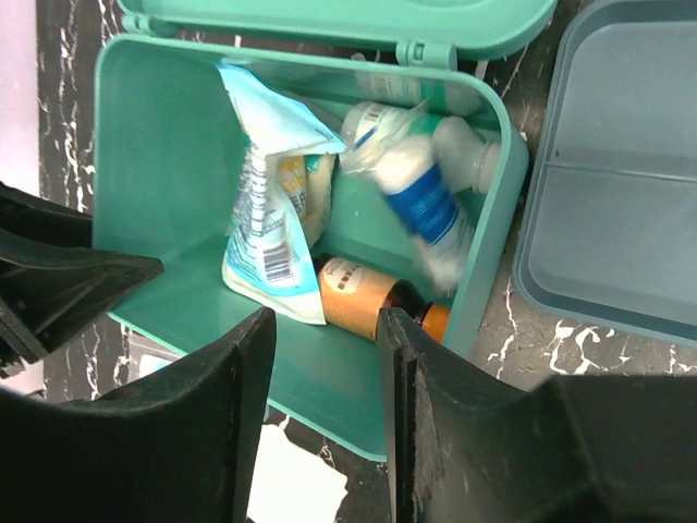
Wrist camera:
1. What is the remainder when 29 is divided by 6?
The remainder is 5.
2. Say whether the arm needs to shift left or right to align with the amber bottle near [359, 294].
right
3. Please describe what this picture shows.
Black gripper jaws are positioned over an open green box holding several bottles and a light blue and white packet, with an empty grey tray to the right.
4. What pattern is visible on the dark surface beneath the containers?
White marble-like veins
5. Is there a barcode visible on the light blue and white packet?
Yes, it is.
